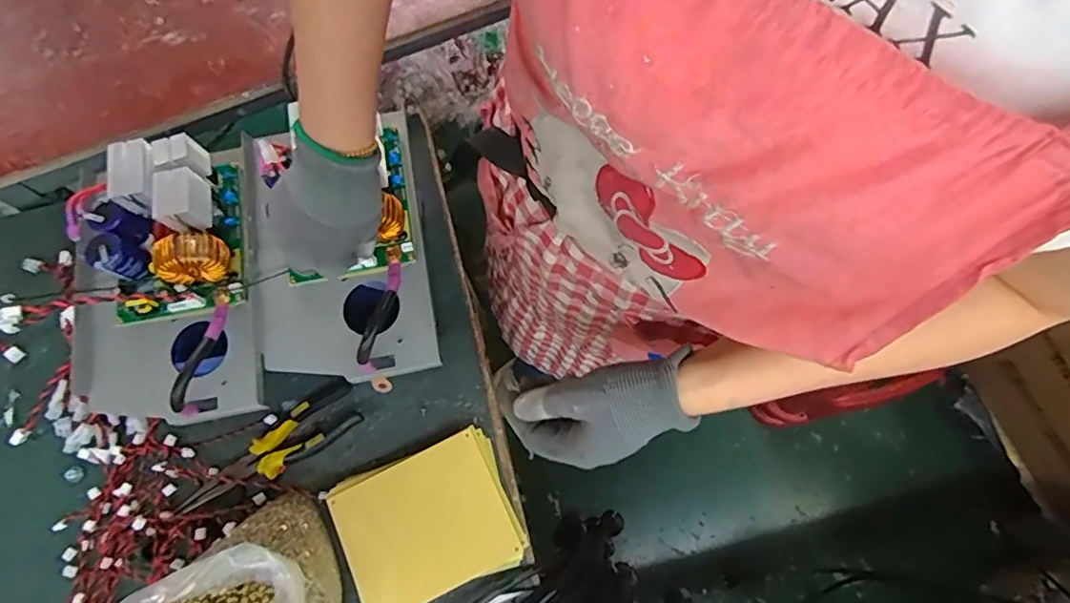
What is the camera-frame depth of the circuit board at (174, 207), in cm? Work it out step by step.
Edge pixels: (174, 135), (174, 317)
Real size parallel to the image plane ≈ 17.0 cm
Apparent size = 317 − 135 = 182 px
Focal length ≈ 560 px
Distance = focal length × real size / apparent size = 560 × 17.0 / 182 = 52.3 cm
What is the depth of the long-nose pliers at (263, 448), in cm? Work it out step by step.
Edge pixels: (177, 512), (351, 385)
Real size parallel to the image plane ≈ 21.7 cm
Apparent size = √((351 − 177)² + (512 − 385)²) = 215 px
Distance = focal length × real size / apparent size = 560 × 21.7 / 215 = 56.5 cm
